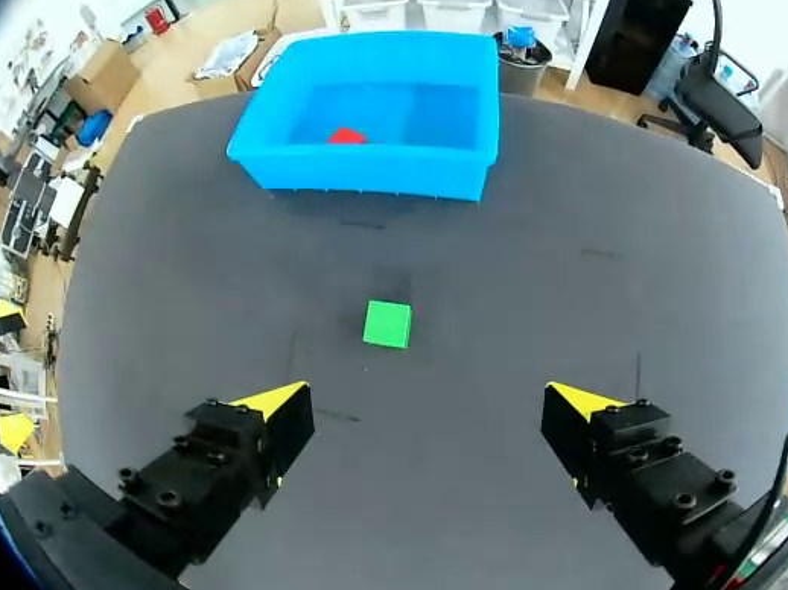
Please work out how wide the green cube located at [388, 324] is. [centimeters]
3.2 cm
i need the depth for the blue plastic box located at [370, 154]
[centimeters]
21.4 cm
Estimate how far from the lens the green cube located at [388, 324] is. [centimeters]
21.7 cm
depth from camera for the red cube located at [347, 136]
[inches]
10.2 in
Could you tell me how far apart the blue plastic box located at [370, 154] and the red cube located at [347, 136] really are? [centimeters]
6.7 cm
